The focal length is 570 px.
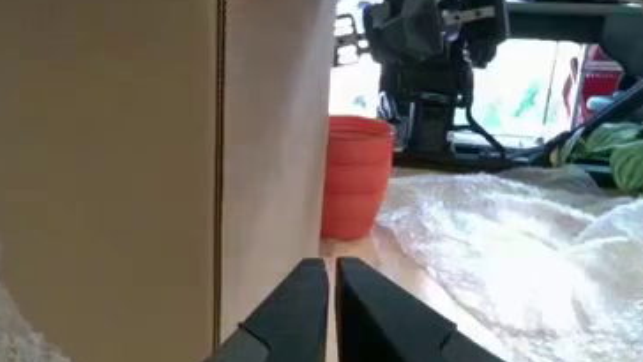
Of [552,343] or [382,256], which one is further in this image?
[382,256]

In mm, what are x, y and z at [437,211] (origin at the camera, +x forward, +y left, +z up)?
(547, -108, -28)

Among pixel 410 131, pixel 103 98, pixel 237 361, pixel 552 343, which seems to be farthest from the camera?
pixel 410 131

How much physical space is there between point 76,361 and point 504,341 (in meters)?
0.275

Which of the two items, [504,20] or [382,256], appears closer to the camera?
[382,256]

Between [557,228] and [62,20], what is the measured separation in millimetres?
479

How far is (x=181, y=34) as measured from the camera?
0.153 metres

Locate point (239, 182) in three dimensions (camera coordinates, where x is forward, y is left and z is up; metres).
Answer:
(0.188, 0.027, -0.001)

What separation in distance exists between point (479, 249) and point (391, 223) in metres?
0.080

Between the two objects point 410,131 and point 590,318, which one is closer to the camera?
point 590,318

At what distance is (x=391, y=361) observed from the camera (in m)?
0.070

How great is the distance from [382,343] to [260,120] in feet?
0.459

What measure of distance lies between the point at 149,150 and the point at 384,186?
0.359 m

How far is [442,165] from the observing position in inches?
26.83

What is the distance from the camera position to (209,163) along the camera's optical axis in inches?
6.60

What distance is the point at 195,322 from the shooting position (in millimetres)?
186

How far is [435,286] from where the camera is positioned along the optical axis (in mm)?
425

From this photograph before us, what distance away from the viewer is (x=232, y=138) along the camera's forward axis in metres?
0.176

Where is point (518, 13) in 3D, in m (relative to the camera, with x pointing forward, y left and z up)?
(0.923, -0.307, 0.264)

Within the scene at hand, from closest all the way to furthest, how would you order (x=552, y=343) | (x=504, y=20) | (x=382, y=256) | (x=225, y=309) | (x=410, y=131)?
1. (x=225, y=309)
2. (x=552, y=343)
3. (x=382, y=256)
4. (x=504, y=20)
5. (x=410, y=131)

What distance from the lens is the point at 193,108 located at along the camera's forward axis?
0.527ft

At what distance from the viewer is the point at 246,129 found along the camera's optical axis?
189 millimetres

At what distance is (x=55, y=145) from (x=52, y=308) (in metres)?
0.055
